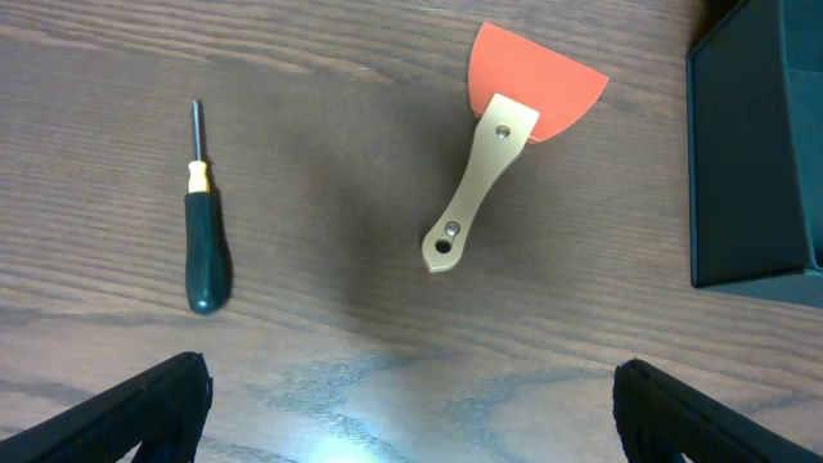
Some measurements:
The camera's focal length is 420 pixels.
<question>Looking through the wrist camera, on which side of the gripper would you find the scraper: left or right?
[1] left
[2] right</question>
<answer>[2]</answer>
<question>For the scraper to be deleted by the crop, which half of the frame should be trimmed off, left or right?
[1] left
[2] right</question>
<answer>[2]</answer>
